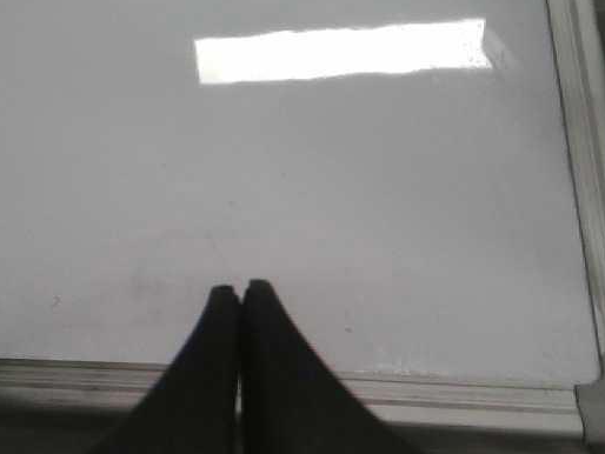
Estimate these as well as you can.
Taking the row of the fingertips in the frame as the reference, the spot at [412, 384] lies below it.
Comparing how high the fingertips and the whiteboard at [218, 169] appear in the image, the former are lower.
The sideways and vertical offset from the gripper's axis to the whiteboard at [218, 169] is 0.011 m to the left and 0.024 m down.
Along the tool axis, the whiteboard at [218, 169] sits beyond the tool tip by 0.155 m.
